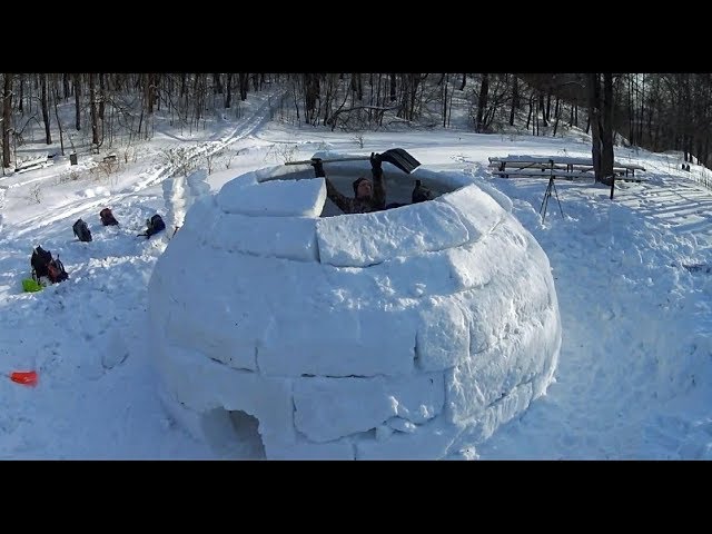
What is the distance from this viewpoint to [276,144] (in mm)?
18672

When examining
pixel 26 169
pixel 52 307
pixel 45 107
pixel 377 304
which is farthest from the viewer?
pixel 45 107

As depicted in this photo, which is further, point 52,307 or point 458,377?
point 52,307

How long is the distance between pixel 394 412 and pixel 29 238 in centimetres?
795

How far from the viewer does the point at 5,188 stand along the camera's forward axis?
46.3 feet

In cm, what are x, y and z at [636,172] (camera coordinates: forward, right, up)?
(1402, 631, 211)

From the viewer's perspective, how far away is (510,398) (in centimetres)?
527

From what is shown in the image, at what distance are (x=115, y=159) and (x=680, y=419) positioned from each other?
48.7ft

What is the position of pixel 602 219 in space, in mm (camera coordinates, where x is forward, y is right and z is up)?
(9898, 3911, 750)

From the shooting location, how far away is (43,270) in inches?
328

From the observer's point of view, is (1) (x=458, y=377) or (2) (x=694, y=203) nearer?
(1) (x=458, y=377)

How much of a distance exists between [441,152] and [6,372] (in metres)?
12.4

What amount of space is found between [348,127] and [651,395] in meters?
18.7

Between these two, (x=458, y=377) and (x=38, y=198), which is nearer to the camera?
(x=458, y=377)

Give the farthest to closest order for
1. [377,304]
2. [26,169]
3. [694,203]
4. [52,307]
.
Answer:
[26,169]
[694,203]
[52,307]
[377,304]

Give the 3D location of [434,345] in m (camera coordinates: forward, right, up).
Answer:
(4.77, 0.60, -0.60)

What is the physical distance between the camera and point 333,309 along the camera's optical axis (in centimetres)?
479

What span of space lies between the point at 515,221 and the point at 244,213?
2.77m

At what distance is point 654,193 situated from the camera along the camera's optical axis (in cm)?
1191

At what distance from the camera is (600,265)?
27.9ft

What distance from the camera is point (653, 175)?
13.6 metres

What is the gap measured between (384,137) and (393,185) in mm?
11888

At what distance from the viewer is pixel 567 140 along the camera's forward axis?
21469 mm
